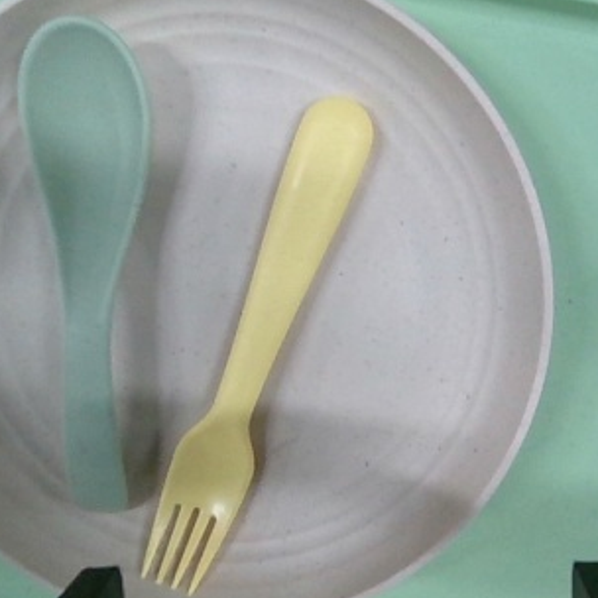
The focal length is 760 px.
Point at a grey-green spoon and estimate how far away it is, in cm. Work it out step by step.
Pixel: (83, 91)
Endpoints: (77, 16), (115, 510)
Span in pixels = √((115 - 77)² + (510 - 16)²) = 495 px
Real span ≈ 14.9 cm
Depth = focal length · real span / span in pixels = 760 · 14.9 / 495 = 22.9 cm
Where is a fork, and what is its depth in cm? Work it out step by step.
Pixel: (213, 459)
Endpoints: (171, 582), (345, 99)
Span in pixels = √((345 - 171)² + (582 - 99)²) = 513 px
Real span ≈ 16.2 cm
Depth = focal length · real span / span in pixels = 760 · 16.2 / 513 = 24.0 cm
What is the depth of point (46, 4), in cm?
20.6
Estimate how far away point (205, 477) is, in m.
0.239
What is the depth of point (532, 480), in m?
0.251
